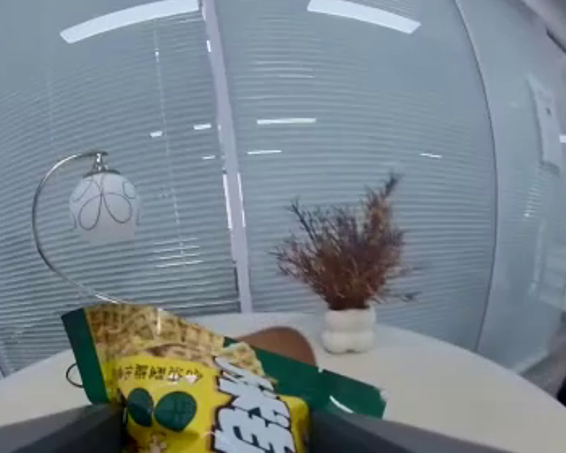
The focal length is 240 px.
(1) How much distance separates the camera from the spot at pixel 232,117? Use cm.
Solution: 67.7 cm
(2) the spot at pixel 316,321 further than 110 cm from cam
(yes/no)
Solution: no
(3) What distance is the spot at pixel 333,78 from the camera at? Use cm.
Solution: 74.8 cm
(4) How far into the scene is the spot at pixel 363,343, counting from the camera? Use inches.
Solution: 15.5 in
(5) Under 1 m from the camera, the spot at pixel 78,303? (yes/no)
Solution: yes
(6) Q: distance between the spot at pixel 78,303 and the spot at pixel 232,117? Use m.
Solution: 0.742 m
